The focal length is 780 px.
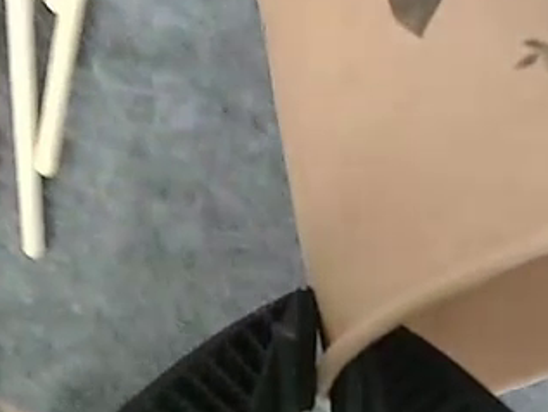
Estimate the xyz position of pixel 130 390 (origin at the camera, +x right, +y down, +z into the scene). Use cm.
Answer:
(-4.6, 6.0, 26.5)

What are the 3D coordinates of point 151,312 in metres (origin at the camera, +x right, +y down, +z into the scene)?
(-0.038, 0.033, 0.252)

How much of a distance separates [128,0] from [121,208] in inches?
2.37

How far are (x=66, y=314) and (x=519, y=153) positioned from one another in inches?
7.32

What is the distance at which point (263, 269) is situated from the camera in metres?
0.242

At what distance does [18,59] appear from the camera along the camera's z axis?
0.223 meters

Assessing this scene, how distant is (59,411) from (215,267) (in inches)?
3.01

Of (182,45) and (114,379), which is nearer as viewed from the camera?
(182,45)

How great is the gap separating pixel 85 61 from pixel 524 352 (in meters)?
0.141

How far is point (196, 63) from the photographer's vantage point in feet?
0.721

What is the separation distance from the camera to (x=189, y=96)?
223 millimetres

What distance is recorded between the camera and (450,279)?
99mm

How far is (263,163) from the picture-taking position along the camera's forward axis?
0.750 feet

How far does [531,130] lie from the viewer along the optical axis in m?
0.103

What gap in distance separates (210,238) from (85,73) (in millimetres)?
58

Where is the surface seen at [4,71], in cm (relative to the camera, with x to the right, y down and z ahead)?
(-7.3, -3.7, 22.7)

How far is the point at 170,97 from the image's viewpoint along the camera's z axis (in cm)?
22.4

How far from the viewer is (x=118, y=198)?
0.778ft

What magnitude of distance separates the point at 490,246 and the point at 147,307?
0.170 m
